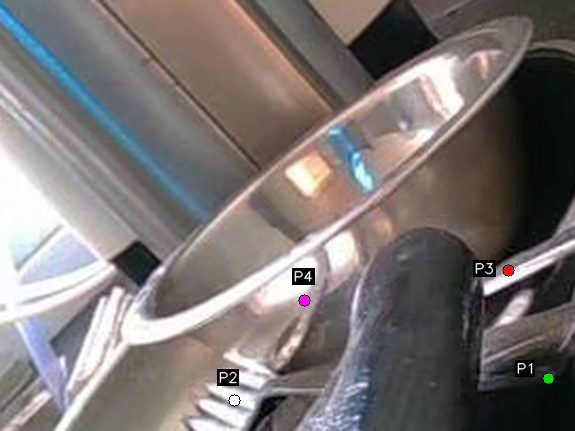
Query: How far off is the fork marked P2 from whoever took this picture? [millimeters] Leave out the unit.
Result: 203
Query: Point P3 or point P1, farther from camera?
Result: point P3
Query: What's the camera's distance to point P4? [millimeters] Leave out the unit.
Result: 177
